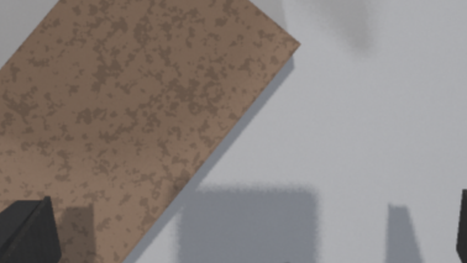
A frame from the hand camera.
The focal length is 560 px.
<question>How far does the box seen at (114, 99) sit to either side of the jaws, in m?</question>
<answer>Estimate: 0.037 metres to the left.</answer>
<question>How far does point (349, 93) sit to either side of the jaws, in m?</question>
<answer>Estimate: 0.025 metres to the right.</answer>
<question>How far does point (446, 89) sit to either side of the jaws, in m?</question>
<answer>Estimate: 0.056 metres to the right.</answer>
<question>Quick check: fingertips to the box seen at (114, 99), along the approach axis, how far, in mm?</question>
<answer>35 millimetres more.</answer>
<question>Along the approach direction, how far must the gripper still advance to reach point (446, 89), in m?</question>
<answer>Around 0.067 metres to go.</answer>
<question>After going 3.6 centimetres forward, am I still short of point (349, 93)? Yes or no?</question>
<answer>Yes</answer>
